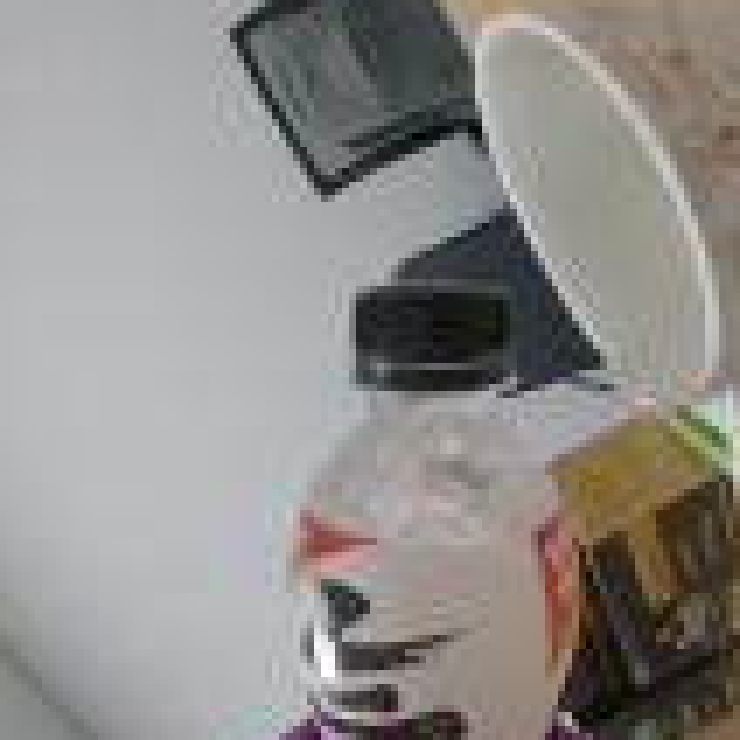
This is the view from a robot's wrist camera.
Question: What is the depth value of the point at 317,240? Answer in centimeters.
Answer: 148.0 cm or so.

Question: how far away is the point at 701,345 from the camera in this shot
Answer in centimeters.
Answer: 12.1 cm.

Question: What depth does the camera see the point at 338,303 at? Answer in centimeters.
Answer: That's 152.0 cm.

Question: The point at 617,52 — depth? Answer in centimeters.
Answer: It's about 7.9 cm away.

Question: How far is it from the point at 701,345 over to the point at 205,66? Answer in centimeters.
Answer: That's roughly 153.7 cm.

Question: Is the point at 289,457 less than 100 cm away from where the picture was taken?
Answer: no

